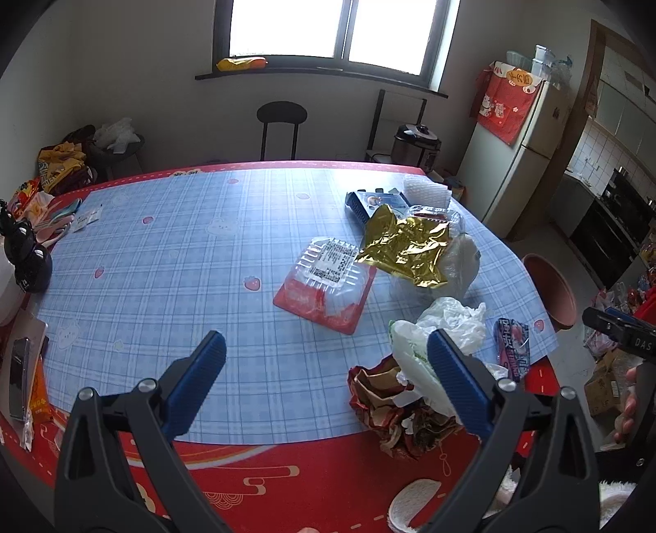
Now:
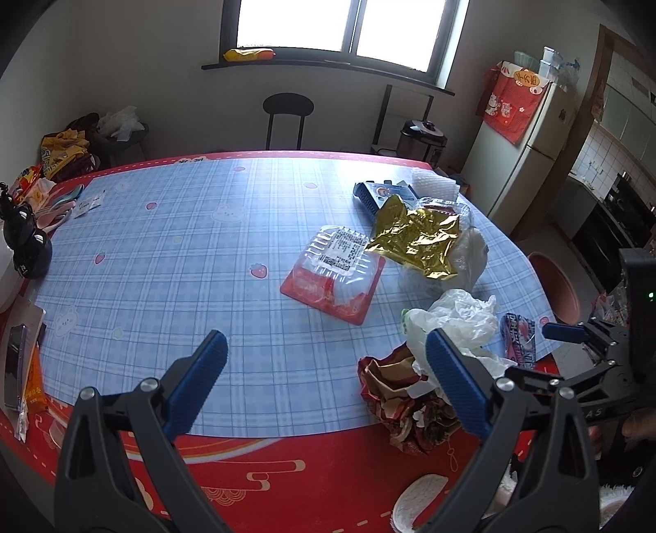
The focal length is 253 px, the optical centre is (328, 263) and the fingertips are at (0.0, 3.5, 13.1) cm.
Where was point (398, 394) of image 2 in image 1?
[387, 403]
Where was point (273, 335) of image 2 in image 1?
[266, 346]
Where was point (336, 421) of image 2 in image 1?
[328, 428]
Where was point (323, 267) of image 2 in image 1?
[313, 279]
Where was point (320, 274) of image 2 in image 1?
[311, 286]
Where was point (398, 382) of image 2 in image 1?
[387, 391]
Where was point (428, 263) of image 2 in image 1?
[418, 272]
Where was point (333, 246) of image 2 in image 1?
[323, 258]
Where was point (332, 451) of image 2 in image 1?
[324, 457]
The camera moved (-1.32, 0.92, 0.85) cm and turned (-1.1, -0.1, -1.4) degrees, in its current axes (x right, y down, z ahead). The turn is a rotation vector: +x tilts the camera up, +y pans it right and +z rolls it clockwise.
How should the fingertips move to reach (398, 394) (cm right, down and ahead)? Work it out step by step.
In image 1: (387, 403)
Lens distortion: too large to triangulate
Depth ~ 22.5 cm
Right of the camera ~ 7.2 cm
Down from the camera ~ 13.3 cm
From the fingertips = (right, down, depth) - fingertips = (7.2, 13.3, 22.5) - (0.0, 3.5, 13.1) = (7.2, 9.8, 9.4) cm
Is that point where the fingertips would close? no
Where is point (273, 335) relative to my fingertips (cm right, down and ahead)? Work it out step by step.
In image 1: (266, 346)
Lens distortion: small
With the camera's turn undone = (266, 346) rotated by (1.1, 0.1, 1.4) degrees = (265, 339)
Parallax in x = 265 - 273 = -8 px, too small to triangulate
Depth ~ 30.5 cm
Right of the camera ~ -7.0 cm
Down from the camera ~ 9.1 cm
From the fingertips = (right, down, depth) - fingertips = (-7.0, 9.1, 30.5) - (0.0, 3.5, 13.1) = (-7.0, 5.6, 17.4) cm
Is that point where the fingertips would close? no
